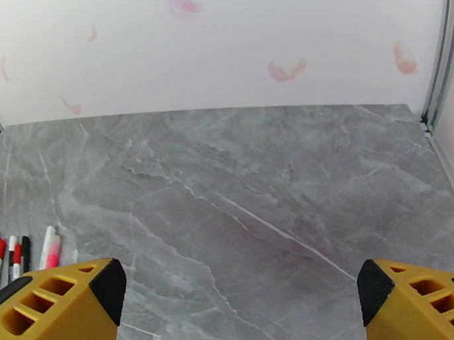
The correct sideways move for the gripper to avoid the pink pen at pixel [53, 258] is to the right.
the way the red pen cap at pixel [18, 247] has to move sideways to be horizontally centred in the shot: right.
